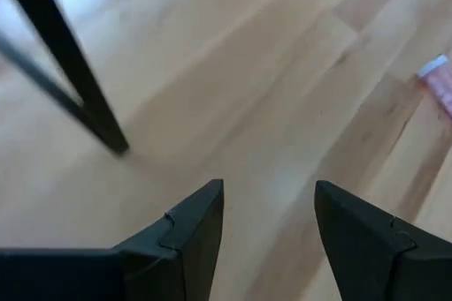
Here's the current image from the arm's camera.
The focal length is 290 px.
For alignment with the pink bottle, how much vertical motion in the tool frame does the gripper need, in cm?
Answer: Offset is 1.3 centimeters up.
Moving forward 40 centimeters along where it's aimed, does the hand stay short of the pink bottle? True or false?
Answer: False
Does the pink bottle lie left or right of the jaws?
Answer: Going by the photo, right.
